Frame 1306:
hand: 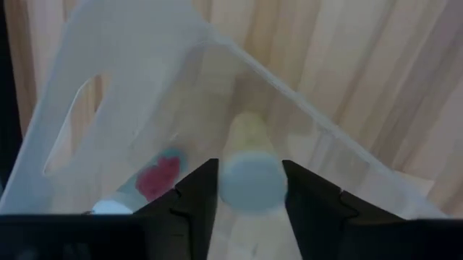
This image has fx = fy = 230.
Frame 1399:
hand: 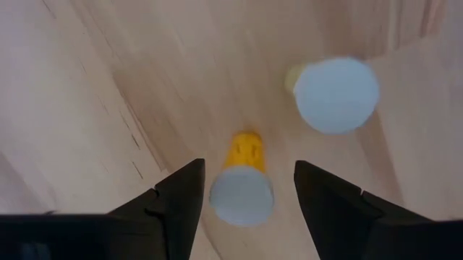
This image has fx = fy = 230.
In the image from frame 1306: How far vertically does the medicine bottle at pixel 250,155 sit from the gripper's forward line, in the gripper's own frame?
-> 1.7 centimeters up
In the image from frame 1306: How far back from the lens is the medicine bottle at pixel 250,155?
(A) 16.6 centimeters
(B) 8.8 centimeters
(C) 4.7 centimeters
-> B
